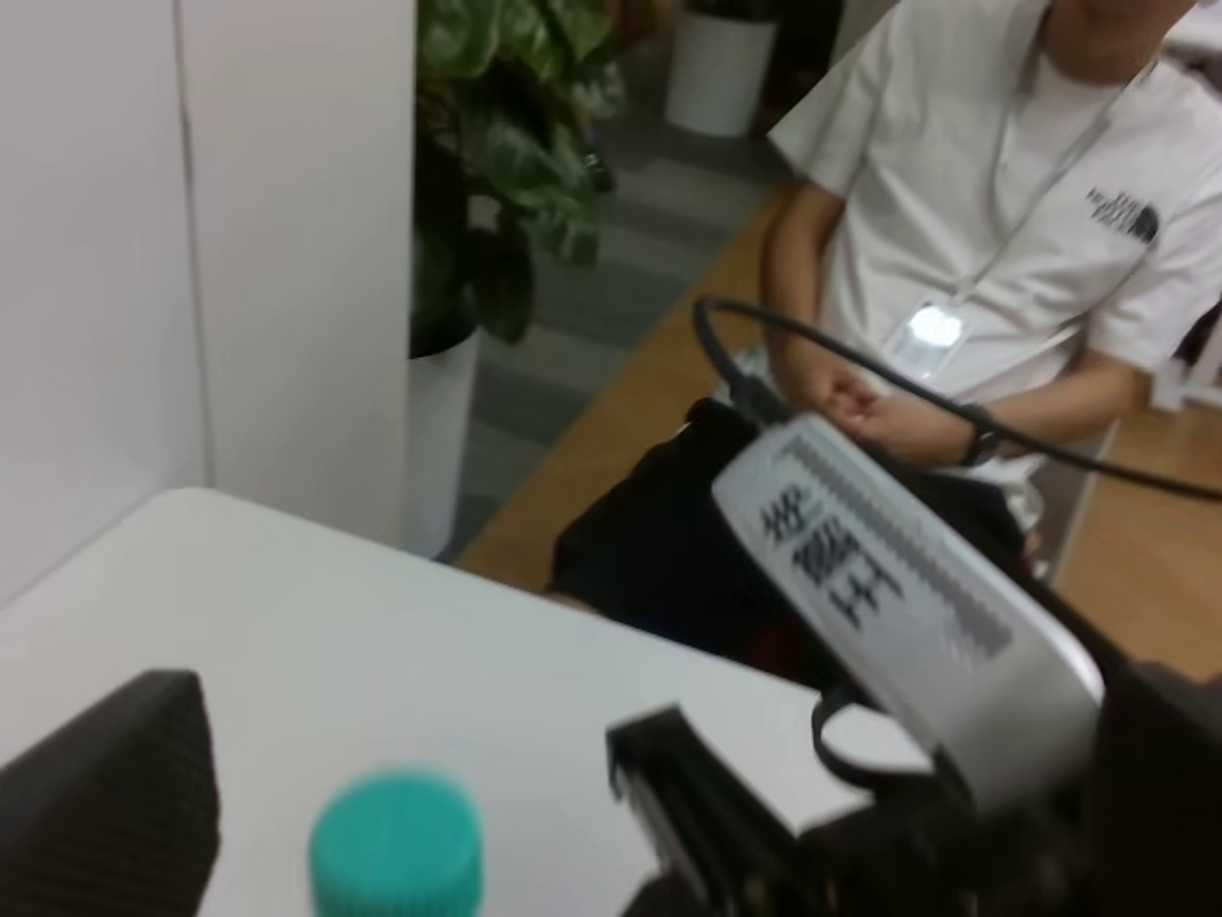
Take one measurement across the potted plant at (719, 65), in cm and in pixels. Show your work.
Physical size ≈ 34.0 cm
Edge pixels: (672, 59), (767, 71)
Size in pixels = √((767 - 672)² + (71 - 59)²) = 96 px
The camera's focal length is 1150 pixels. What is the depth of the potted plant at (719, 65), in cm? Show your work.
Depth = focal length × physical size / size in pixels = 1150 × 34.0 / 96 = 407.3 cm
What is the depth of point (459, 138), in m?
1.490
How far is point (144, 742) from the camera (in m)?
0.101
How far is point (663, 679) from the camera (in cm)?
66.6
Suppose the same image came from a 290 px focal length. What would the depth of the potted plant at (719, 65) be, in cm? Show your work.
Depth = focal length × physical size / size in pixels = 290 × 34.0 / 96 = 102.7 cm
